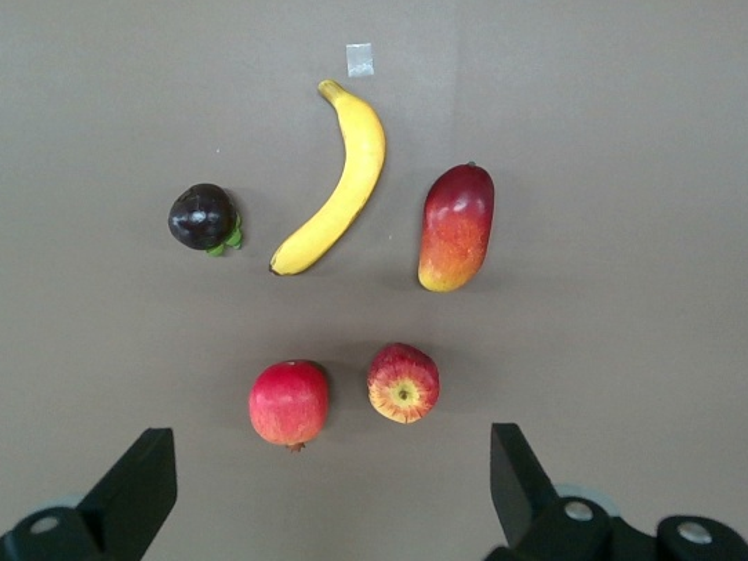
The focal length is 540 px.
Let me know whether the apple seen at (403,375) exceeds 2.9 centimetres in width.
yep

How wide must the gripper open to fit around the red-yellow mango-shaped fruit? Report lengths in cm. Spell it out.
six centimetres

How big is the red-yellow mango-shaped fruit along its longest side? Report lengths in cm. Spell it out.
eleven centimetres

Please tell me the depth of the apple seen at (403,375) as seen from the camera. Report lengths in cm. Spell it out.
forty-nine centimetres

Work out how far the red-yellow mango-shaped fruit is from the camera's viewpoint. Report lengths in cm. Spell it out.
forty-seven centimetres

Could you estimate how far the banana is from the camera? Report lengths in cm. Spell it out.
fifty centimetres

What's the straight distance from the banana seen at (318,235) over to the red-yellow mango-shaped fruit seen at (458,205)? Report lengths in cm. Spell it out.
thirteen centimetres

